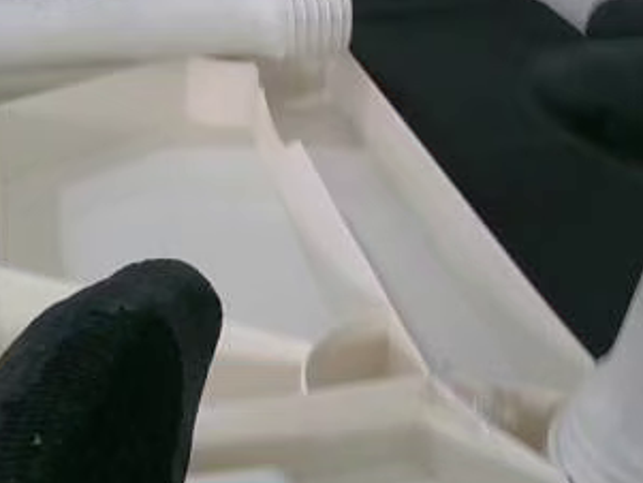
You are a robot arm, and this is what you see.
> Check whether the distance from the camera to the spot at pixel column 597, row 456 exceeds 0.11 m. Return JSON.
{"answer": true}
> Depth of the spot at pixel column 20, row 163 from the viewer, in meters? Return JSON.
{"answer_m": 0.351}
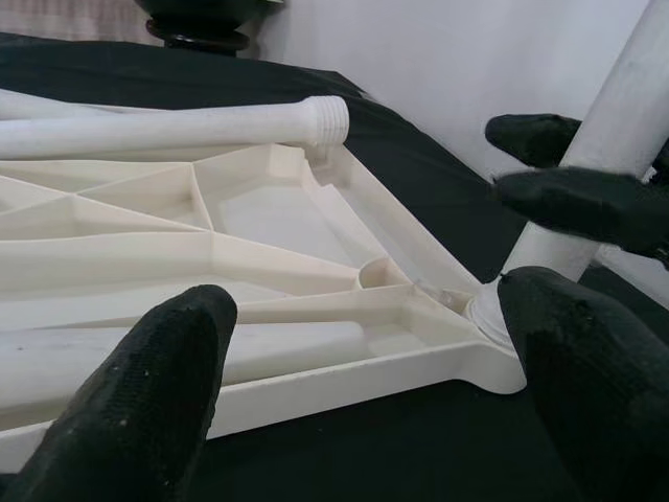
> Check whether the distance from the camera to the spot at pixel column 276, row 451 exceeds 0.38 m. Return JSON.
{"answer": false}
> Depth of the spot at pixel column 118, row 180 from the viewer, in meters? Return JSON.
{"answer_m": 0.338}
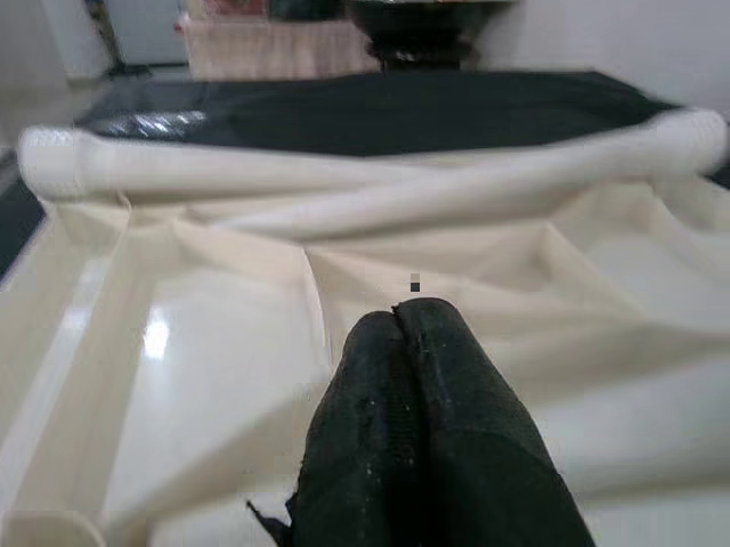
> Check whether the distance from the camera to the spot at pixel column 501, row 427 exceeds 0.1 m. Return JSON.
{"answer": false}
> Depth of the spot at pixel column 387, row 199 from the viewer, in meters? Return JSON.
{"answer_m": 0.312}
